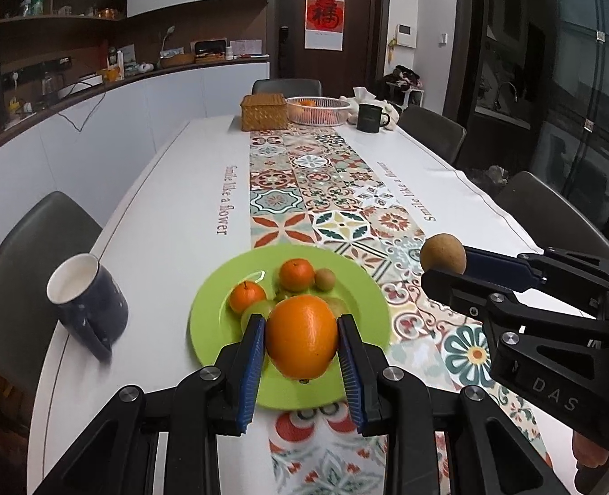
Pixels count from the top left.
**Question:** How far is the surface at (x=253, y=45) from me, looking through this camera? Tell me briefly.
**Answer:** I'd say 164.2 centimetres.

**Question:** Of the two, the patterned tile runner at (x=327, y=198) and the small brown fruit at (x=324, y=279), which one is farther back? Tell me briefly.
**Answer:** I'd go with the patterned tile runner.

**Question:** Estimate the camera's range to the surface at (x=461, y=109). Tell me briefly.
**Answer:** Depth: 161.5 centimetres.

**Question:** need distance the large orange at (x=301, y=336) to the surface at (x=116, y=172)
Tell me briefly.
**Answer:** Roughly 153.1 centimetres in a straight line.

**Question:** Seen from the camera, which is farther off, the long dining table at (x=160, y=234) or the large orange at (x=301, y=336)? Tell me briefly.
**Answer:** The long dining table, by depth.

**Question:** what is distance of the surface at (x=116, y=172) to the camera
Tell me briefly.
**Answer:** Roughly 117.9 centimetres from the viewpoint.

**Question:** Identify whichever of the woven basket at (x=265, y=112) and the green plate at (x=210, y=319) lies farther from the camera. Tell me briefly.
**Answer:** Farther: the woven basket

